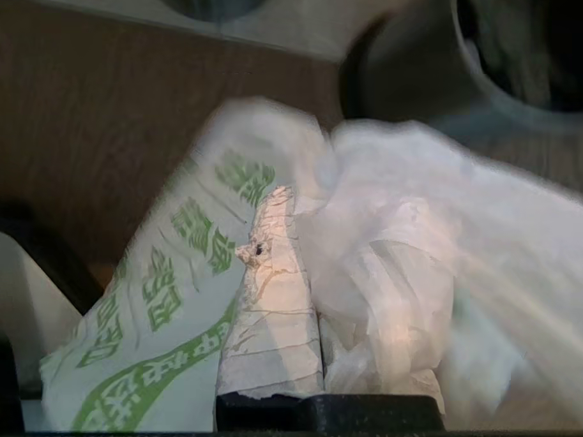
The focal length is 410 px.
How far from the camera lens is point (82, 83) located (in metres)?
0.599

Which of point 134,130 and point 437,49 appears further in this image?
point 134,130

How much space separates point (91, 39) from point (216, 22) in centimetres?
18.6

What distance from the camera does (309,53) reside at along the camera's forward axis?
63.8 cm

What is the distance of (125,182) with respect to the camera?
2.021ft

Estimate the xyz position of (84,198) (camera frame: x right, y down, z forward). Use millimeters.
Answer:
(-316, -30, 611)

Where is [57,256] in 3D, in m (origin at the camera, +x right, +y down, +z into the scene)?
(-0.235, 0.038, 0.400)

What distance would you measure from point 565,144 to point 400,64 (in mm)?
393

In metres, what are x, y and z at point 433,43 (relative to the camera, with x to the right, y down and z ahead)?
(0.138, -0.171, 0.414)

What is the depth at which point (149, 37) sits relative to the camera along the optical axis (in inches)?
23.89

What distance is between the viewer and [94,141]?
0.606 m

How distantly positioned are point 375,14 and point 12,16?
1.776 ft

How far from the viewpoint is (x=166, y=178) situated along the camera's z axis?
0.622m

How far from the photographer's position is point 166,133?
61.9cm

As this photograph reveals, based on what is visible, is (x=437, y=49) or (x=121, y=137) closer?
(x=437, y=49)

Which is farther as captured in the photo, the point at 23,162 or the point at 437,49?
the point at 23,162

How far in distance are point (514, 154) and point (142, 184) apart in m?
0.598

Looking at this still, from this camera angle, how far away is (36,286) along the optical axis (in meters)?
0.372

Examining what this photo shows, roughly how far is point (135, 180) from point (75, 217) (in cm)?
10.8

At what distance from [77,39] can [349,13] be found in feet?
1.349

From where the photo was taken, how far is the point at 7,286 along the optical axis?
0.368 metres
